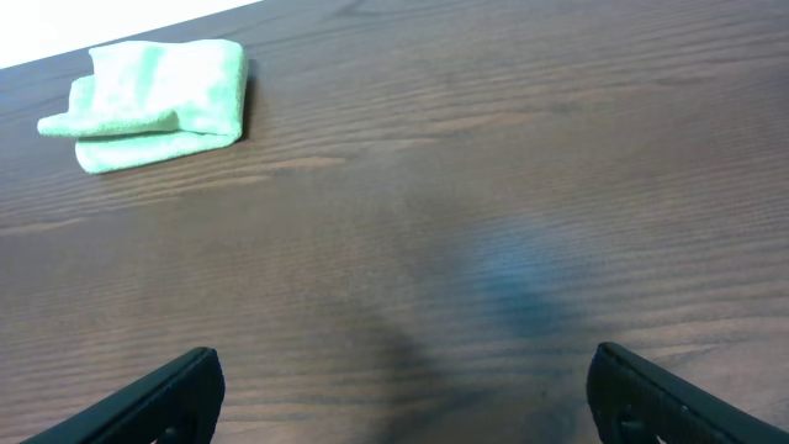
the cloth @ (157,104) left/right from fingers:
Left 8.2 in
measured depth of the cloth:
13.5 in
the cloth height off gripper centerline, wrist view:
Up 0.5 in
